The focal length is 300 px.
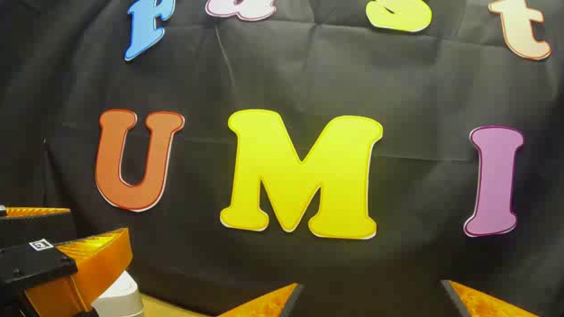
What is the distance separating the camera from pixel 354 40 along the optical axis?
69.6cm

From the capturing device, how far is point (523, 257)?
514mm

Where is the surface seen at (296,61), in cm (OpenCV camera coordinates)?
(2.6, -27.8, 70.1)

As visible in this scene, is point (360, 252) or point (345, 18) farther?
point (345, 18)

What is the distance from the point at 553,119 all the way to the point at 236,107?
87.3cm

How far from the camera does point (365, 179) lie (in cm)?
60.9

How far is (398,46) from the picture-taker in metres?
0.671

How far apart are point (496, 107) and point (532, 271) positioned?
539 millimetres

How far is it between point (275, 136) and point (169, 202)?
334 mm

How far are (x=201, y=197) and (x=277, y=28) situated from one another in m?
0.537

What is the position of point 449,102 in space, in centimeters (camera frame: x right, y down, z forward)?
(40.0, -16.2, 60.4)

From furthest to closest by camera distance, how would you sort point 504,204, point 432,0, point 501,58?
point 432,0
point 501,58
point 504,204

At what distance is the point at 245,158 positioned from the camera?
67.8 cm

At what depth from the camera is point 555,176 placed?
1.650 ft

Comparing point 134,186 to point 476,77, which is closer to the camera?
point 476,77

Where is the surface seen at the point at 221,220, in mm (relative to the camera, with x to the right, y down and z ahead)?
(-154, 165, 678)

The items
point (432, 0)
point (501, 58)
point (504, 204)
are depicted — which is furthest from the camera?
point (432, 0)

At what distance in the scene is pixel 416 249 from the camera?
57.5 centimetres

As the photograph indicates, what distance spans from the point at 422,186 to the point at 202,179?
0.521m

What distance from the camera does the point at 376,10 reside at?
71.1cm

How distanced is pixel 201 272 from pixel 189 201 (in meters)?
0.209

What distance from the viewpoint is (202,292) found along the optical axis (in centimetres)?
69.0

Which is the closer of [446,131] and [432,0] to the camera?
[446,131]
